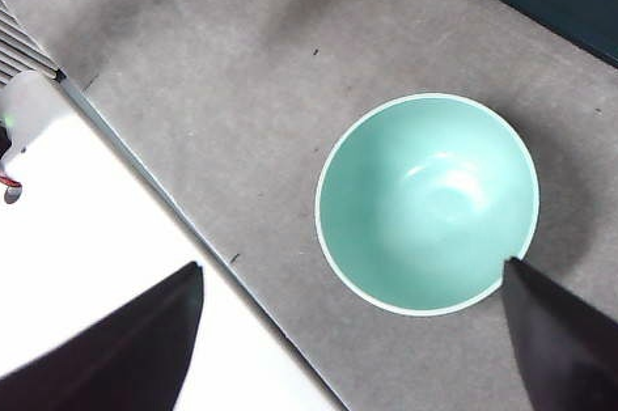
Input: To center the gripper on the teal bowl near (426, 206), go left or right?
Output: It's right for the teal bowl near (426, 206).
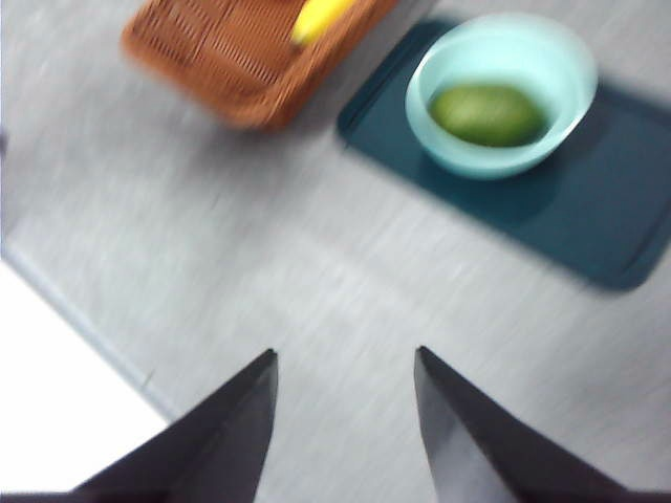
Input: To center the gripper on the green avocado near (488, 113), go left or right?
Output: It's right for the green avocado near (488, 113).
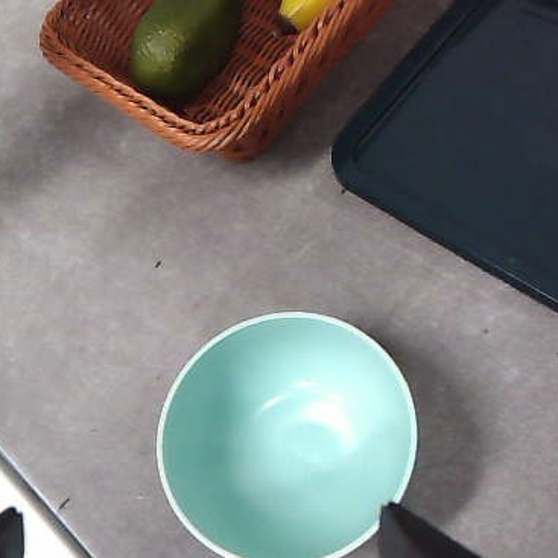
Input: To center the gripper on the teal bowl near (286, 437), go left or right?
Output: It's right for the teal bowl near (286, 437).
